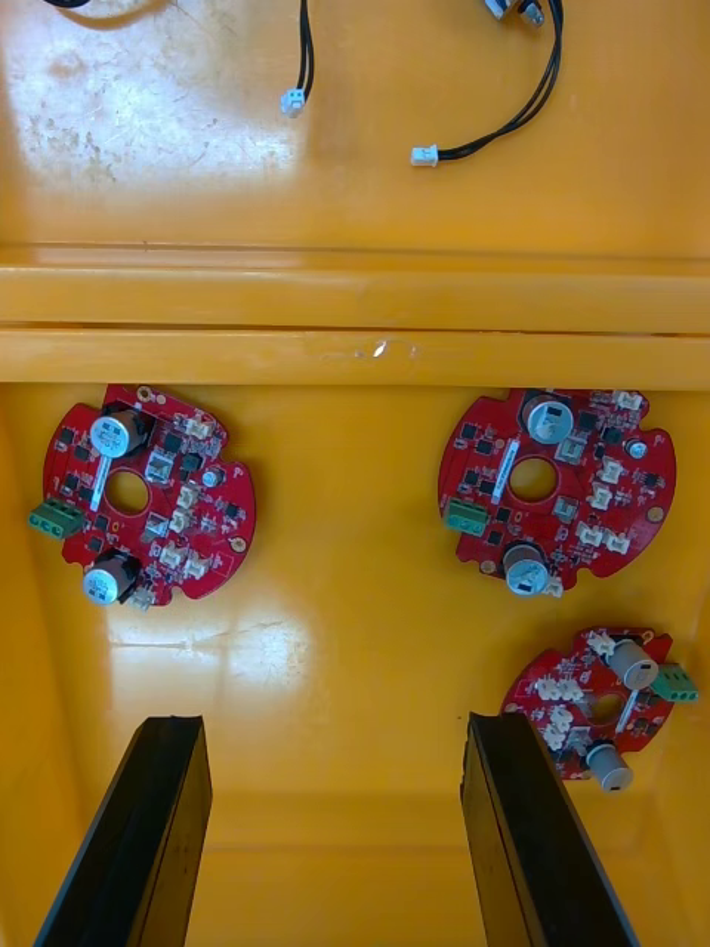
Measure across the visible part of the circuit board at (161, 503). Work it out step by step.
True span ≈ 9.2 cm
Endpoints: (49, 447), (249, 547)
Span in pixels = sqrt((249 - 49)^2 + (547 - 447)^2) = 224 px
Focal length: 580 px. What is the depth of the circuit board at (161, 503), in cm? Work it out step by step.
Depth = focal length * true span / span in pixels = 580 * 9.2 / 224 = 23.8 cm
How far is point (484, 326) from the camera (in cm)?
15.8
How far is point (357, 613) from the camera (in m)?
0.264
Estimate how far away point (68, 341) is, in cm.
16.1
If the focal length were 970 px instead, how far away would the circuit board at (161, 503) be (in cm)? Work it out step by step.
Depth = focal length * true span / span in pixels = 970 * 9.2 / 224 = 39.8 cm
